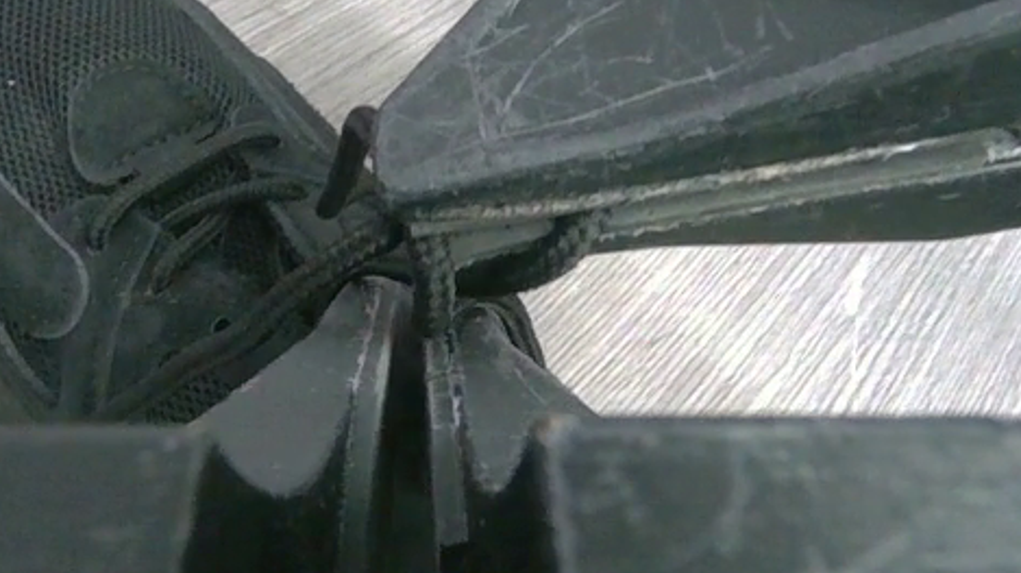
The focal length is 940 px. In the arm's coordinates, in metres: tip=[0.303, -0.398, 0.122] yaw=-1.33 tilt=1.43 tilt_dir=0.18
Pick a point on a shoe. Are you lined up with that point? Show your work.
Shoe: at (94, 153)
Going straight down, the gripper lands at: (404, 288)
Gap right in the picture ≈ -0.051 m
Gap up in the picture ≈ 0.034 m
Picture right, in the arm's axes = (cos(yaw), sin(yaw)) = (cos(-1.33), sin(-1.33)) = (0.238, -0.971)
Picture up, in the arm's axes = (-sin(yaw), cos(yaw)) = (0.971, 0.238)
Move = gap right × picture right + gap up × picture up = -0.051 × (0.238, -0.971) + 0.034 × (0.971, 0.238) = (0.021, 0.058) m
New position = tip + move = (0.303, -0.398) + (0.021, 0.058) = (0.324, -0.340) m
Length of the move = √(0.021² + 0.058²) = 0.062 m
Lined up (within 0.02 m)? 0.062 ≥ 0.02, so no
